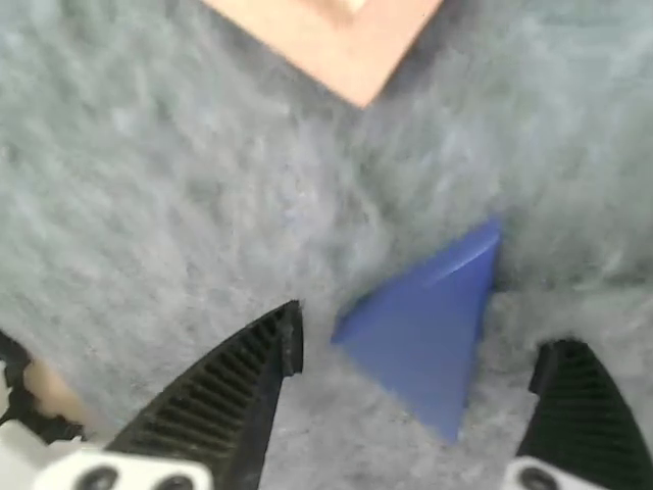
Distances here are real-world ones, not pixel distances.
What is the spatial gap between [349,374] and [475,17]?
0.10m

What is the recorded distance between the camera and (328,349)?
13.3 centimetres

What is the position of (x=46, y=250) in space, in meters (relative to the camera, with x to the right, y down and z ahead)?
(-0.085, 0.002, 0.135)

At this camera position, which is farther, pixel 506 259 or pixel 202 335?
pixel 202 335

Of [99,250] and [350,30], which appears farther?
[99,250]

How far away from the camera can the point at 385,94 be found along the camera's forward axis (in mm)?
96

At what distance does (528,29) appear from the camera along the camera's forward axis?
8.5 centimetres

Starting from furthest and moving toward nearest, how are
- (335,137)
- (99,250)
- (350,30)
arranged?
(99,250) → (335,137) → (350,30)

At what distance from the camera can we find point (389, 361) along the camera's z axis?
0.13 m

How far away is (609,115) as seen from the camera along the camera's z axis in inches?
3.53

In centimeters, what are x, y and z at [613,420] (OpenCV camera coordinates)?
(5.2, 3.3, 8.7)

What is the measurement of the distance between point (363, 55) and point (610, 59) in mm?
46

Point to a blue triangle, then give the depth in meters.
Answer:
(430, 315), 0.114 meters

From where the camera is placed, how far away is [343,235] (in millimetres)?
113

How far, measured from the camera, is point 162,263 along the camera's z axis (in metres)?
0.13

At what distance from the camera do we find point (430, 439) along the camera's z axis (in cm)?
14.4

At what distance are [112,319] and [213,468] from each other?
0.09 metres

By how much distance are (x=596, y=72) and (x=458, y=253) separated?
45 millimetres
